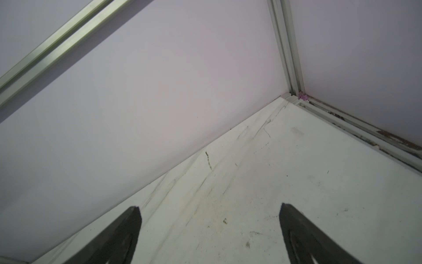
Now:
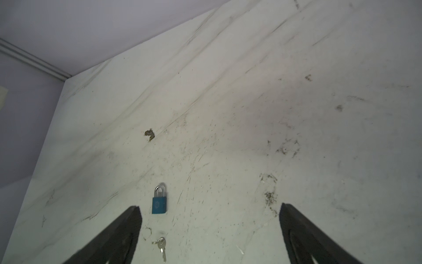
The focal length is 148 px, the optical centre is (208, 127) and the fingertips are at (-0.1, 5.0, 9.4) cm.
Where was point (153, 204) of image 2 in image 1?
out of view
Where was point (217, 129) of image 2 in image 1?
out of view
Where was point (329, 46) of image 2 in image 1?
[231, 193]
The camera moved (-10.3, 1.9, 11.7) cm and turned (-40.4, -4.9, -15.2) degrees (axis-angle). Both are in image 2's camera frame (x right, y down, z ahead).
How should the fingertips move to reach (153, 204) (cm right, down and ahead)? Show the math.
Match in image 1: out of view, so can't triangulate
Depth by eye ≈ 25.3 cm
Right of the camera ≈ -9.4 cm
Down from the camera ≈ 12.2 cm
Offset = (right, down, depth) − fingertips = (-9.4, 12.2, 25.3) − (-0.1, 5.0, 9.4) = (-9.3, 7.2, 15.9) cm
Between the fingers? no
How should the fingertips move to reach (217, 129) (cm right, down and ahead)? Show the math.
Match in image 1: out of view, so can't triangulate
Depth by eye ≈ 25.4 cm
Right of the camera ≈ 1.5 cm
Down from the camera ≈ 0.2 cm
Offset = (right, down, depth) − fingertips = (1.5, 0.2, 25.4) − (-0.1, 5.0, 9.4) = (1.6, -4.8, 16.0) cm
Between the fingers? no
